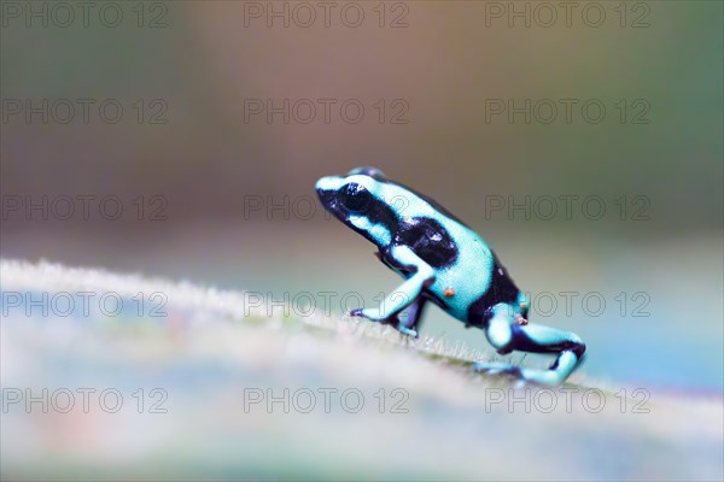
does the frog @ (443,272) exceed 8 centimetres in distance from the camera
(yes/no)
Yes
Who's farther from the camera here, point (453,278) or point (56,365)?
Point (453,278)
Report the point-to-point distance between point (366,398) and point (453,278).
Approximately 4.3 centimetres
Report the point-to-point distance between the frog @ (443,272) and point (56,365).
Approximately 5.8 centimetres
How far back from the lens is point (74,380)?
Approximately 9.2 centimetres
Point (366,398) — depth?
Approximately 9.7 centimetres
